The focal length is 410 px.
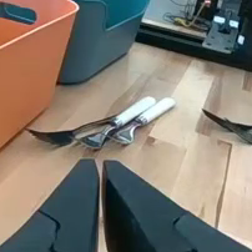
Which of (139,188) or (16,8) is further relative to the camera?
(16,8)

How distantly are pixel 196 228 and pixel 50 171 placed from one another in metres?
0.30

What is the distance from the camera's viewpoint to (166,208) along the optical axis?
78mm

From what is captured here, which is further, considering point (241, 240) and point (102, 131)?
point (102, 131)

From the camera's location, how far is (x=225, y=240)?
0.225 feet

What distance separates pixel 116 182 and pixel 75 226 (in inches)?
0.95

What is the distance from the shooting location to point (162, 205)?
8.0 centimetres

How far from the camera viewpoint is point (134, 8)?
0.69 meters

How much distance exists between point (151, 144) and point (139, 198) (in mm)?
360

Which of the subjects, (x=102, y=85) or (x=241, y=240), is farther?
(x=102, y=85)

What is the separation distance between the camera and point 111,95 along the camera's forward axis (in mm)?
529

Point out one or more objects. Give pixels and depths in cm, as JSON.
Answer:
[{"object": "white-handled forks", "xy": [137, 110], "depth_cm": 48.7}]

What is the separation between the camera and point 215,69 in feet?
2.27

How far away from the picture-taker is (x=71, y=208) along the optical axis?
0.247 feet

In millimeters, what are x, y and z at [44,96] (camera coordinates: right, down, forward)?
(-87, -31, 419)

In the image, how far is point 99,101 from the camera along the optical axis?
0.50 m

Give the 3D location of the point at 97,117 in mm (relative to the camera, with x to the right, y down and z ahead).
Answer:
(-34, -10, 467)

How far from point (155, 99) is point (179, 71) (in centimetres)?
12.6
